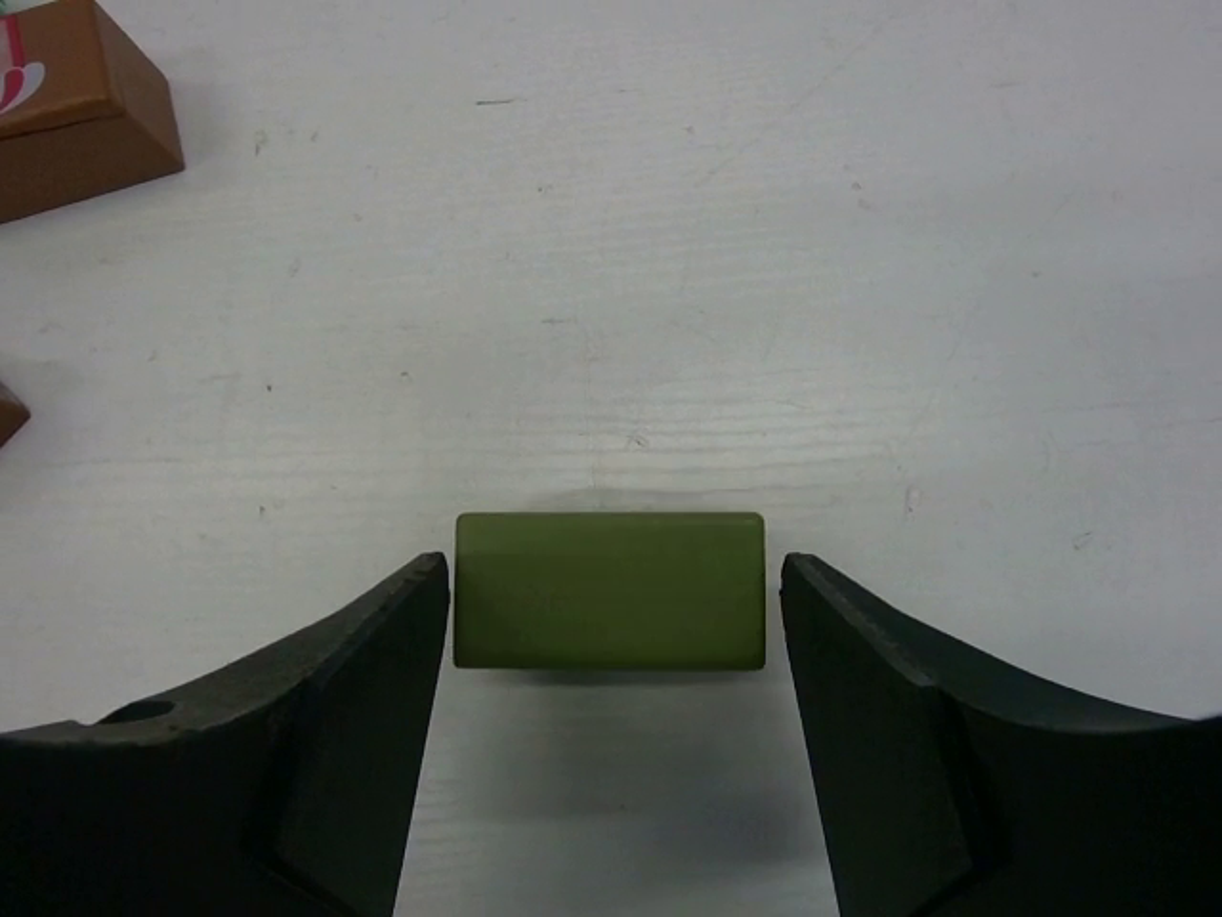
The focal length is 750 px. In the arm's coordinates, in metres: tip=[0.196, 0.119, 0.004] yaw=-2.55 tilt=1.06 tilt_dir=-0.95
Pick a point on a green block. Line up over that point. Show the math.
Green block: at (558, 591)
Spot straight below the gripper: (619, 560)
Offset right in the image ≈ -0.010 m
Offset up in the image ≈ -0.006 m
Image right, in the arm's axes = (cos(yaw), sin(yaw)) = (cos(-2.55), sin(-2.55)) = (-0.830, -0.558)
Image up, in the arm's axes = (-sin(yaw), cos(yaw)) = (0.558, -0.830)
Move = offset right × image right + offset up × image up = -0.010 × (-0.830, -0.558) + (-0.006) × (0.558, -0.830) = (0.005, 0.011) m
New position = tip + move = (0.196, 0.119) + (0.005, 0.011) = (0.201, 0.130) m
Distance to move = √(0.005² + 0.011²) = 0.012 m
Already lined up (within 0.02 m)? 0.012 < 0.02, so yes
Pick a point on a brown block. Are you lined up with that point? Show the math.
Brown block: at (86, 109)
Spot straight below the gripper: (619, 560)
Offset right in the image ≈ -0.119 m
Offset up in the image ≈ 0.101 m
Image right, in the arm's axes = (cos(yaw), sin(yaw)) = (cos(-2.55), sin(-2.55)) = (-0.830, -0.558)
Image up, in the arm's axes = (-sin(yaw), cos(yaw)) = (0.558, -0.830)
Move = offset right × image right + offset up × image up = -0.119 × (-0.830, -0.558) + 0.101 × (0.558, -0.830) = (0.155, -0.017) m
New position = tip + move = (0.196, 0.119) + (0.155, -0.017) = (0.351, 0.102) m
Distance to move = √(0.155² + (-0.017)²) = 0.156 m
Lined up (within 0.02 m)? 0.156 ≥ 0.02, so no
